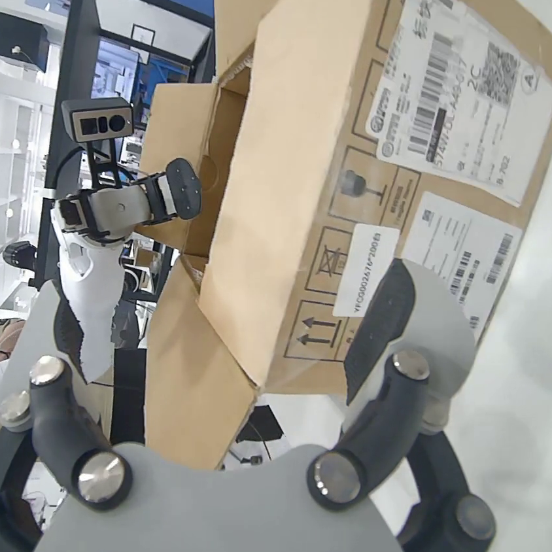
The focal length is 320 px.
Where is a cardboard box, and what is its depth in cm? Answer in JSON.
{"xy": [314, 218], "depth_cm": 15.6}
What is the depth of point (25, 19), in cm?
293.0
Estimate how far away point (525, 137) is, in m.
0.176
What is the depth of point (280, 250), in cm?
17.8
